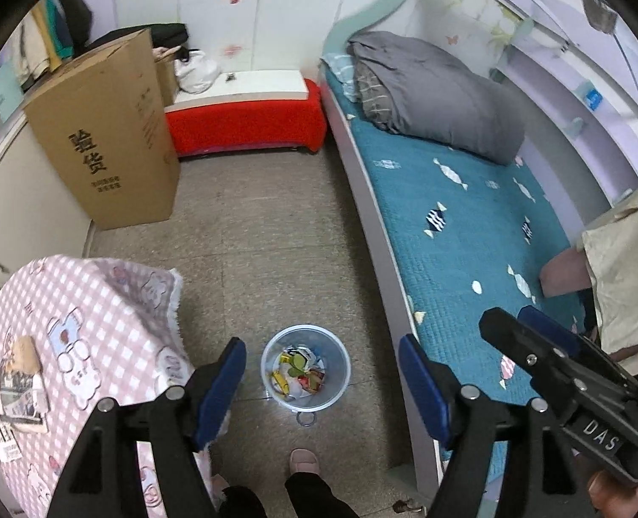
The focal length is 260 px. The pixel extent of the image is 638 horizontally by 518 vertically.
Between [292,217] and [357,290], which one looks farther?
[292,217]

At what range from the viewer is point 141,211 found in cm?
97.7

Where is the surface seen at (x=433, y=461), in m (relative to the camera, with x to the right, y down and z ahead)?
(0.290, 0.507, 0.465)

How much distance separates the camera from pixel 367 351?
962 millimetres

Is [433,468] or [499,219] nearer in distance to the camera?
[433,468]

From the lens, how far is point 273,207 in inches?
47.18

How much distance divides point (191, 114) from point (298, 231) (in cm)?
76.4

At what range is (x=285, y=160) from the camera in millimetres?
1351

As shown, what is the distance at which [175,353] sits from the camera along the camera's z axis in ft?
0.860

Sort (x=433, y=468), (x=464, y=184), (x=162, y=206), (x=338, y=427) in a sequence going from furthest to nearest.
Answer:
(x=162, y=206) > (x=464, y=184) > (x=338, y=427) > (x=433, y=468)

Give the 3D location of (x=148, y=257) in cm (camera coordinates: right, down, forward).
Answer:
(-75.4, -1.8, 98.2)

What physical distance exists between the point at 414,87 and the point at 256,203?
2.844 ft

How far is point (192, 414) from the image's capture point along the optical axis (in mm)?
64

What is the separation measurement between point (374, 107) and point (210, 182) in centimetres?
85.7

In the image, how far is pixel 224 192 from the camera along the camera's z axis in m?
1.196

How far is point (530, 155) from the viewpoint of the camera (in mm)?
1133

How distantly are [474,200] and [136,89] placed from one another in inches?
50.81
